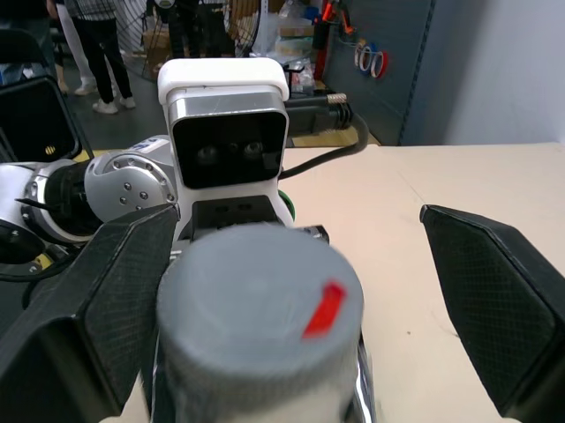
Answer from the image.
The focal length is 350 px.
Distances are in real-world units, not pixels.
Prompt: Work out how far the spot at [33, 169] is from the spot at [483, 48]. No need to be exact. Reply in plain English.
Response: Straight line: 42 inches.

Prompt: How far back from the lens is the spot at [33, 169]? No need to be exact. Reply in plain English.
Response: That's 10 inches.

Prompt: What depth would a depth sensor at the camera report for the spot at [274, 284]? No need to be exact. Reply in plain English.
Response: It's 3 inches away.

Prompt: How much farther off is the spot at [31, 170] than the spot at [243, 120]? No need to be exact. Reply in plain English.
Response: 5 inches, approximately.

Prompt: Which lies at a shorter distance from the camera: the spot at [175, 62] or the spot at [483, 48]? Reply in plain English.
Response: I'd say the spot at [175, 62].

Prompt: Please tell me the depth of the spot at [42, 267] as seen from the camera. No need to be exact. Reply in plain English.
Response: The camera is 11 inches from the spot at [42, 267].

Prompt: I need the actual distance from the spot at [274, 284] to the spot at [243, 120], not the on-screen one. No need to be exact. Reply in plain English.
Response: Around 3 inches.

